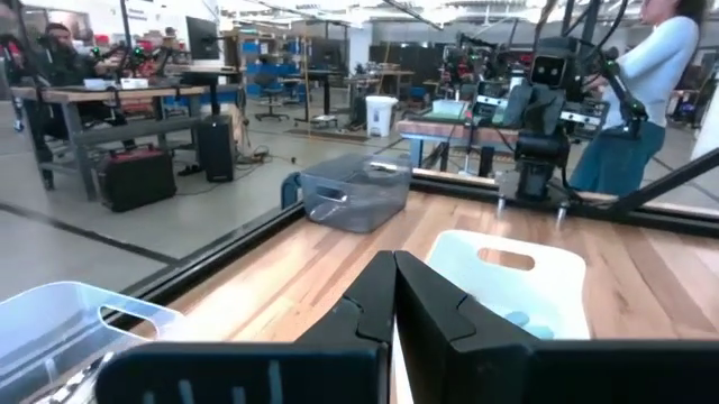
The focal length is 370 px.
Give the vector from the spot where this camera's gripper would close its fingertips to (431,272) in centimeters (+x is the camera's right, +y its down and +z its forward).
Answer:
(0.7, -0.3, -2.2)

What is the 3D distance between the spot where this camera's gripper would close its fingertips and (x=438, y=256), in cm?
28.0

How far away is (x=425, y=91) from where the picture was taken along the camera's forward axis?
16.252 ft

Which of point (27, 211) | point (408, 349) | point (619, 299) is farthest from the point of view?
point (27, 211)

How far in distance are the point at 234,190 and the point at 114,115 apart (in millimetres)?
1166

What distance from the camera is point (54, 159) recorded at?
319.8 centimetres

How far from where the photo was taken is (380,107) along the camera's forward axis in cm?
501.3

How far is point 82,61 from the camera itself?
9.587ft

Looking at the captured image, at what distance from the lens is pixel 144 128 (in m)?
3.249

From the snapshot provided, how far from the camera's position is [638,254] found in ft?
1.777

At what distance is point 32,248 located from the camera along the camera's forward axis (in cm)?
218.7

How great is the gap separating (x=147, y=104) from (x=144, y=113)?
0.098 metres

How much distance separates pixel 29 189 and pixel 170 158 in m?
1.271

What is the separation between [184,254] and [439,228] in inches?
79.88

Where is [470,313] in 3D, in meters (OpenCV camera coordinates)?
(0.020, 0.020, 0.066)

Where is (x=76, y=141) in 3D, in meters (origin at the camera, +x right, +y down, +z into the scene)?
(-2.216, -0.492, 2.797)

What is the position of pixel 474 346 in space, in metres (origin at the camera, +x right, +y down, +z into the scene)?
(0.017, 0.021, 0.055)

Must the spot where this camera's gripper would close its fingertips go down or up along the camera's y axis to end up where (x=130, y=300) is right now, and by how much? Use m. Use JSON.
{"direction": "down", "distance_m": 0.049}

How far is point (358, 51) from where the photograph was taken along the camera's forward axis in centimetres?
517.4

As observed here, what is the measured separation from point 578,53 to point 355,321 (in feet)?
2.116

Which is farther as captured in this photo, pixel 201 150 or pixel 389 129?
pixel 389 129

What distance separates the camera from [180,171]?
3.733 m

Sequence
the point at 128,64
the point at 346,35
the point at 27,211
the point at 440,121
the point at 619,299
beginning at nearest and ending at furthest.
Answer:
1. the point at 619,299
2. the point at 440,121
3. the point at 27,211
4. the point at 128,64
5. the point at 346,35

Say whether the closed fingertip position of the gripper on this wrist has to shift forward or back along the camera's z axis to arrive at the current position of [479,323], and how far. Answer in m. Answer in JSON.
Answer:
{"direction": "back", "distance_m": 0.047}

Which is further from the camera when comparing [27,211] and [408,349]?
[27,211]

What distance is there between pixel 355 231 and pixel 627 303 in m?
0.362

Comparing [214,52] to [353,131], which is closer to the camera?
[214,52]
